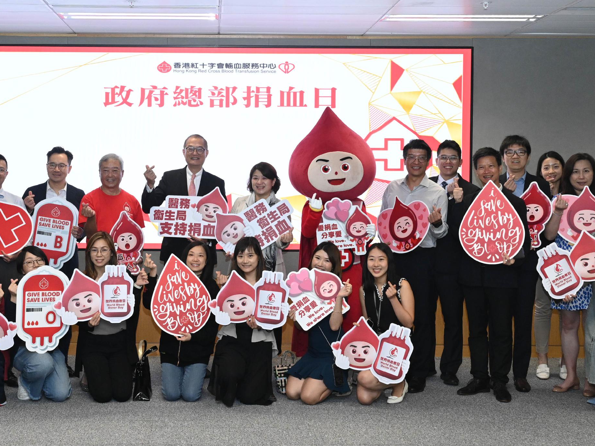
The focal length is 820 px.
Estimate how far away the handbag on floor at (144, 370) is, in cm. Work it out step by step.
Edge pixels: (146, 341), (138, 400)
True span ≈ 35.8 cm
Span in pixels = sqrt((146 - 138)^2 + (400 - 341)^2) = 60 px
Distance = focal length * true span / span in pixels = 820 * 35.8 / 60 = 489.3 cm
